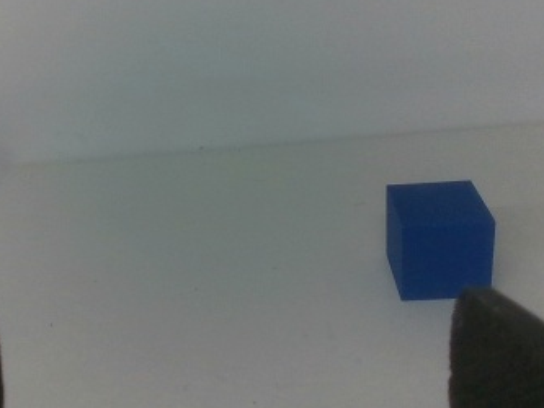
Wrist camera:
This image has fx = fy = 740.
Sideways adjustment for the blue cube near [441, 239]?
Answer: 12.6 centimeters to the right
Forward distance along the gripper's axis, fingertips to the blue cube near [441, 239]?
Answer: ~25.6 centimeters
